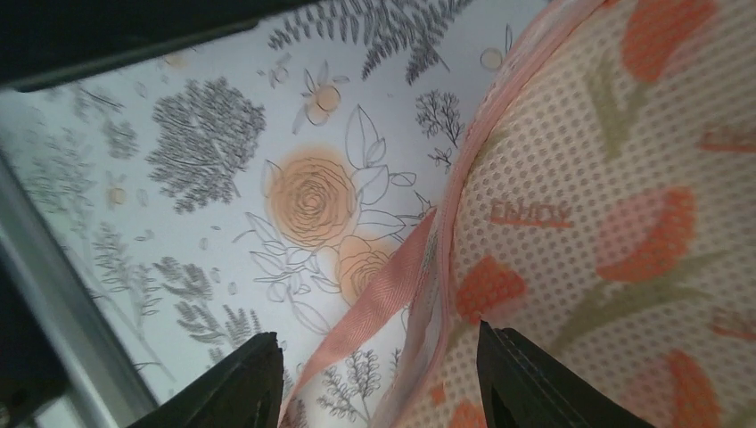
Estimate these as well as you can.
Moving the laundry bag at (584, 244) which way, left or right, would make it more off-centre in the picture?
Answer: right
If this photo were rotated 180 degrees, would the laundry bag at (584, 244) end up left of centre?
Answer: yes
